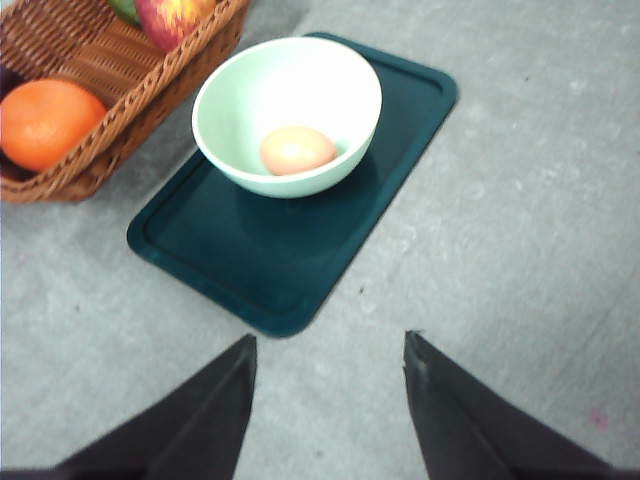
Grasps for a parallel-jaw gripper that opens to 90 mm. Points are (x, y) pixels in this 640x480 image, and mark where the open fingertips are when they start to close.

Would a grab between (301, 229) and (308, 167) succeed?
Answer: Yes

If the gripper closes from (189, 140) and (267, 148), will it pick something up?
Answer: Yes

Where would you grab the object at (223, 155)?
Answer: [[310, 132], [396, 136]]

